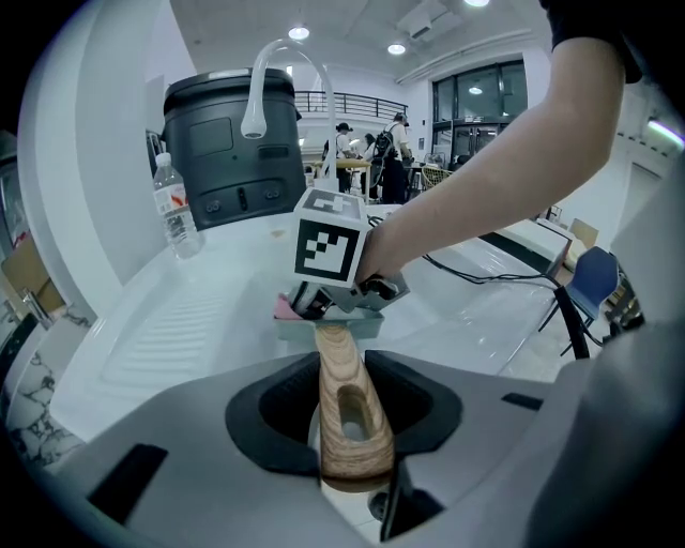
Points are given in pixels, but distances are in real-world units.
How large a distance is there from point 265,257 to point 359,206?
27.7 cm

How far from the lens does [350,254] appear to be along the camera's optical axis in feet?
0.472

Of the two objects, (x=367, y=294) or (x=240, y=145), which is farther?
(x=240, y=145)

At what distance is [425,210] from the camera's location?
0.139m

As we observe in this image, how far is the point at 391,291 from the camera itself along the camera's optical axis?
0.685 feet

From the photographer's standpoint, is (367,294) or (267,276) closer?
(367,294)

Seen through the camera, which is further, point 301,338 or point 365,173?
point 365,173

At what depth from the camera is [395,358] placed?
0.089 meters

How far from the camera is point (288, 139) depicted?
0.518m

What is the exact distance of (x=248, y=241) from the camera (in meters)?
0.344

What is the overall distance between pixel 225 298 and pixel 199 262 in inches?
6.15

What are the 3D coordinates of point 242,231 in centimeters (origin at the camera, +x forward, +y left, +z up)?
(36.1, 26.0, 10.5)

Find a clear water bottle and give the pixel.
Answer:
(173, 207)

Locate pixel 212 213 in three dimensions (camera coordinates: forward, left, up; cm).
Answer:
(49.4, 50.8, 22.9)

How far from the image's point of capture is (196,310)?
8.13 inches

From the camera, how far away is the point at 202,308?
0.213 meters

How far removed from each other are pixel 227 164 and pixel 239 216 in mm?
205

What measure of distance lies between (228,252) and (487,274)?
52.3 centimetres
